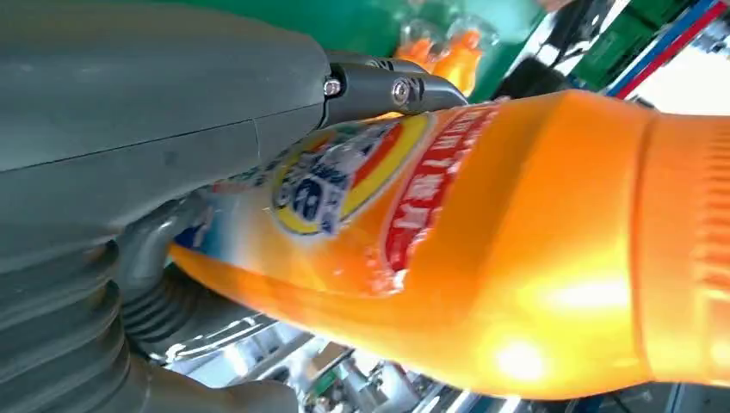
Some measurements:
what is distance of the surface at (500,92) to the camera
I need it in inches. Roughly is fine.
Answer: The depth of the surface at (500,92) is 34 inches.
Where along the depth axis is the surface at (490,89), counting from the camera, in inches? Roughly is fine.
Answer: In this image, the depth of the surface at (490,89) is roughly 32 inches.
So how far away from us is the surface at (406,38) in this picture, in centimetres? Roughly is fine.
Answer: Seen from the camera, the surface at (406,38) lies at a depth of 46 centimetres.
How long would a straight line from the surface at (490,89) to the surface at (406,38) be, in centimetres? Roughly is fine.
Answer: distance from the surface at (490,89) to the surface at (406,38) is roughly 42 centimetres
